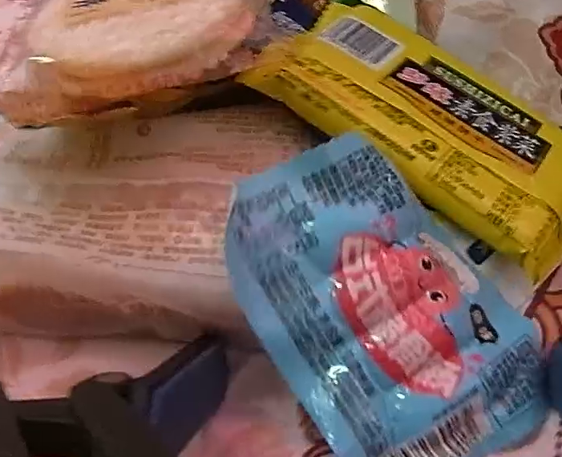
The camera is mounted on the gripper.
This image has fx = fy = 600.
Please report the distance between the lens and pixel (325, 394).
roughly 12.5 centimetres
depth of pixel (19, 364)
roughly 15.7 centimetres
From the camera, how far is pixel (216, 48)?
roughly 15.8 centimetres
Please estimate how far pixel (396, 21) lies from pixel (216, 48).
roughly 6.4 centimetres
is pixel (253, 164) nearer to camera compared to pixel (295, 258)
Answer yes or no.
no
